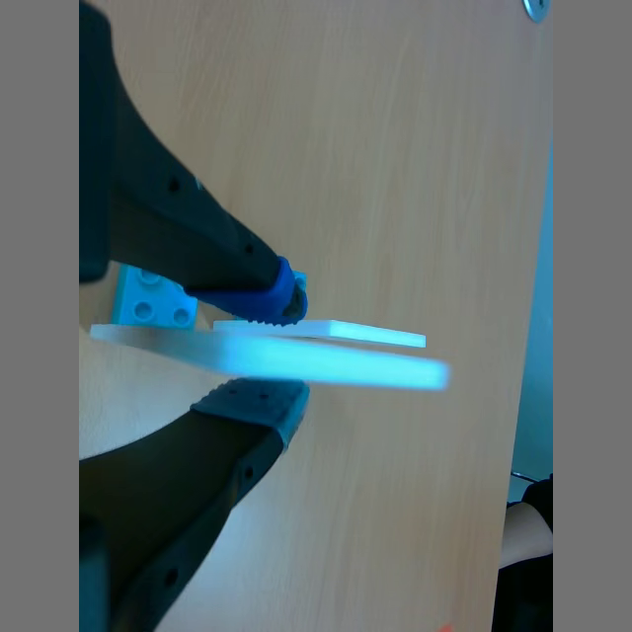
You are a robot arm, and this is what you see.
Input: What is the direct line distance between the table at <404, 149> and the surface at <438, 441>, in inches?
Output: I'd say 9.8 inches.
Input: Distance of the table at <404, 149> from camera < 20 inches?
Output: yes
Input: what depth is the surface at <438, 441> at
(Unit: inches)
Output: It's roughly 13.6 inches from the lens.
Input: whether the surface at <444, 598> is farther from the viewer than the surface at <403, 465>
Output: yes
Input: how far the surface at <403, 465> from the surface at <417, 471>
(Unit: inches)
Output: Close to 0.9 inches.
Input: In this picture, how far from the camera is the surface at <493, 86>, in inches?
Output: It's about 15.0 inches away.
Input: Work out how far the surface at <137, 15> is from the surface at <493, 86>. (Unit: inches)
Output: Roughly 13.5 inches.
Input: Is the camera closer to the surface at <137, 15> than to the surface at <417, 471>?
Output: yes
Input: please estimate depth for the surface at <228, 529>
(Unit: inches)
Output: Close to 8.6 inches.
